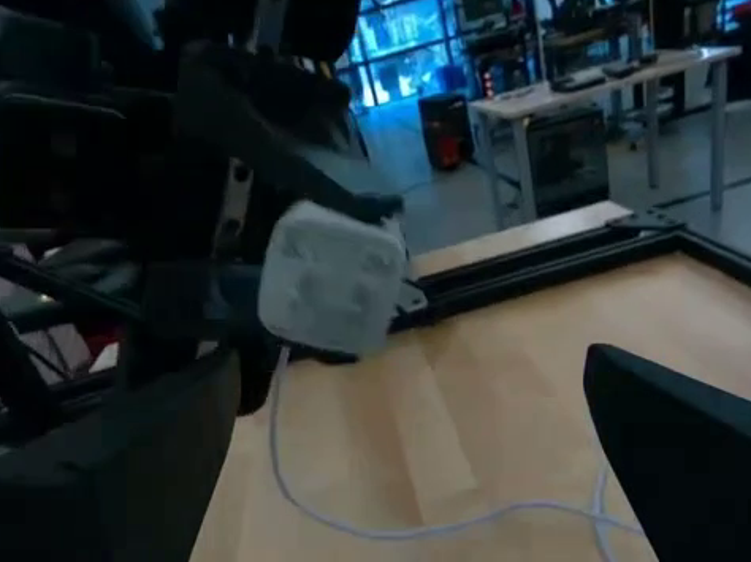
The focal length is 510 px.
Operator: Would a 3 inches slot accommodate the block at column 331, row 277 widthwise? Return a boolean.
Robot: True
